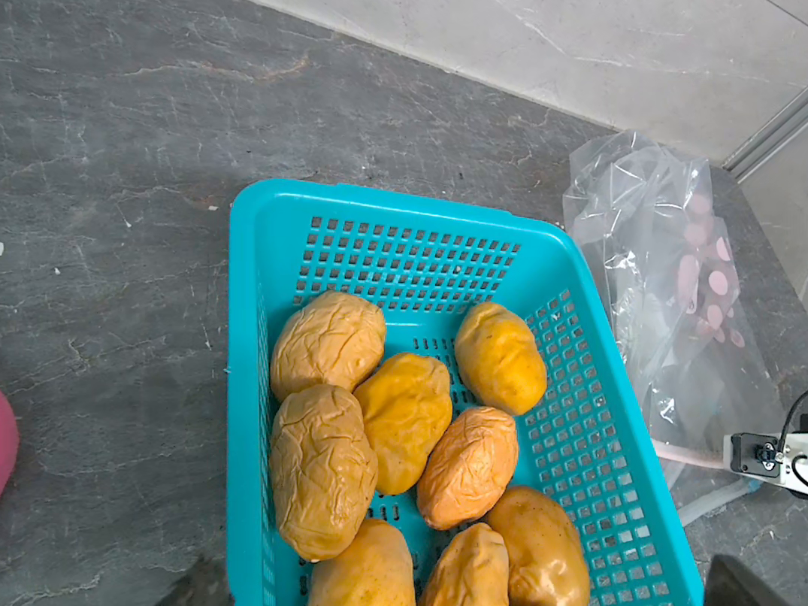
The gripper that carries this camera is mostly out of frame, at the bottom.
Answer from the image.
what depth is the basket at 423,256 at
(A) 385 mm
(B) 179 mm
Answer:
(A) 385 mm
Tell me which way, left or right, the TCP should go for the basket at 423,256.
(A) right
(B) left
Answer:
(B) left
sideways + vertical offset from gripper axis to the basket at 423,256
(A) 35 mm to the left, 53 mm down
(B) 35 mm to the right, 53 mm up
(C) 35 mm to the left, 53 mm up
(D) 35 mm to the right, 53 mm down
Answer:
(A) 35 mm to the left, 53 mm down
